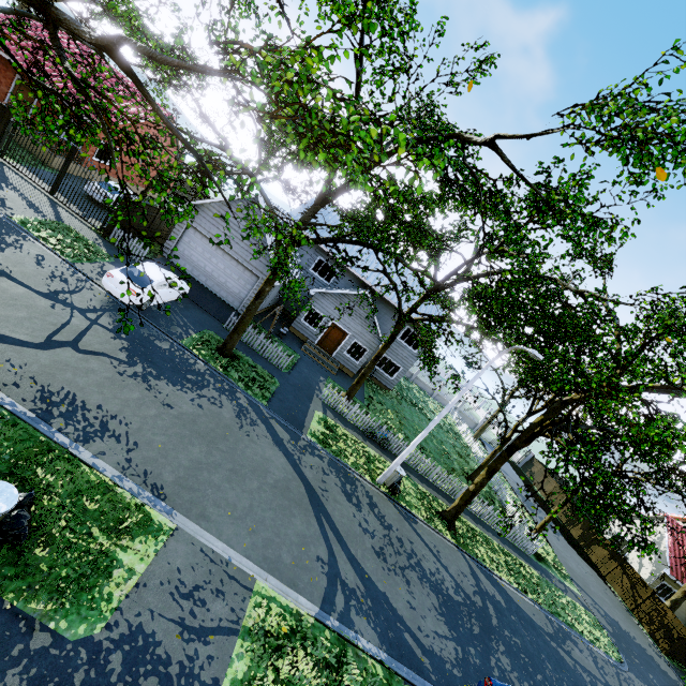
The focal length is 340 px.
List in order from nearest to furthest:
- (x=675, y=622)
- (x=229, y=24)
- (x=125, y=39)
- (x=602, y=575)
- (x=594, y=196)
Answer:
(x=125, y=39), (x=229, y=24), (x=594, y=196), (x=675, y=622), (x=602, y=575)

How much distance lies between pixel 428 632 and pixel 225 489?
24.8 ft

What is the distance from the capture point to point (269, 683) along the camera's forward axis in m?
6.59

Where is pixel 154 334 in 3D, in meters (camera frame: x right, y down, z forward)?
(-7.67, -0.33, 13.98)

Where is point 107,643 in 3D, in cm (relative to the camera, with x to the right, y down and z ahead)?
(-381, 487, 556)

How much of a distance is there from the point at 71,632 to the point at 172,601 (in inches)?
64.7

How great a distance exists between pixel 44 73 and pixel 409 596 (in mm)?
16606

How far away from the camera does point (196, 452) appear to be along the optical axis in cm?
1027

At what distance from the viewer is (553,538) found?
2709 centimetres

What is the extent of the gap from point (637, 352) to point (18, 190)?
2872cm

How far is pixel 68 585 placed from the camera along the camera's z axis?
230 inches

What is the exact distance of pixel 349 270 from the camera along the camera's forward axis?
2723 cm

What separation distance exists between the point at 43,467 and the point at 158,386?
179 inches

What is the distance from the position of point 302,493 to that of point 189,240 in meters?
15.5

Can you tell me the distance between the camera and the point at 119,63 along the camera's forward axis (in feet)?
16.4

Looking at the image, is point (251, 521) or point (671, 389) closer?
point (251, 521)

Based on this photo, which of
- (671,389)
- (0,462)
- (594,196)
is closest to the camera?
(0,462)

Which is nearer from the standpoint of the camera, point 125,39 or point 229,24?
point 125,39

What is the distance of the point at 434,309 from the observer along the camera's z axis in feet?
96.9

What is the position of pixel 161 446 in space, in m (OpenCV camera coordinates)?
(-5.09, 2.90, 9.61)

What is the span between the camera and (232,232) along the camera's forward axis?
63.5ft

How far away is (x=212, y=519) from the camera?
8.80m

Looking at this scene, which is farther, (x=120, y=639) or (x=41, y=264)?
(x=41, y=264)
